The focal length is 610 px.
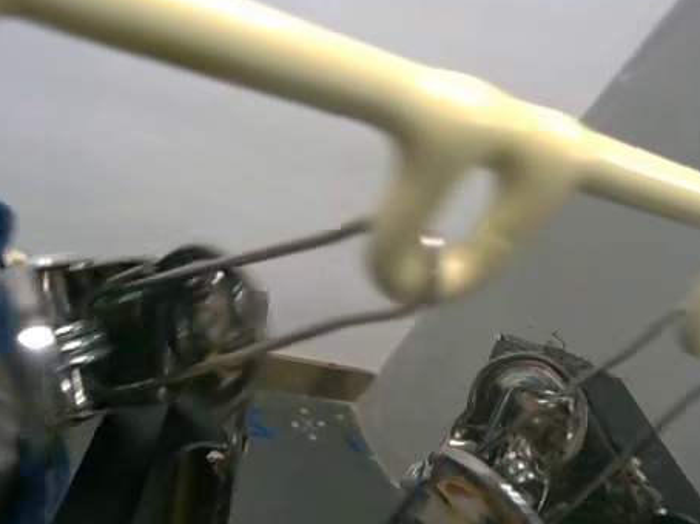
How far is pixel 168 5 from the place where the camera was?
6.5 centimetres

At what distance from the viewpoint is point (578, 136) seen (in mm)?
85

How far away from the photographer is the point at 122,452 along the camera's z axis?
6.8 centimetres

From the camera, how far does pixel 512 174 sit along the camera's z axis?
0.09 meters

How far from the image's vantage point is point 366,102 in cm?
7.5

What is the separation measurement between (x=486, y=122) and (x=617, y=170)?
0.88 inches

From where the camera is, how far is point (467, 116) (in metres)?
0.08

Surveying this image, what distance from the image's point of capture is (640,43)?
907 millimetres

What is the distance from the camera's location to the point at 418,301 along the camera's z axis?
108 mm

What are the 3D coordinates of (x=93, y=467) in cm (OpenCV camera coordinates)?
(-2.9, 2.3, 6.7)

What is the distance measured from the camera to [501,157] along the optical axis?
0.08 m

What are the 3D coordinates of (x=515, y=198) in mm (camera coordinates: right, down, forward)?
(23, -9, 87)

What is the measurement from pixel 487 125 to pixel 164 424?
0.06 meters

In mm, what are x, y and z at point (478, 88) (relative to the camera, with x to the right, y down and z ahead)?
(16, -22, 80)
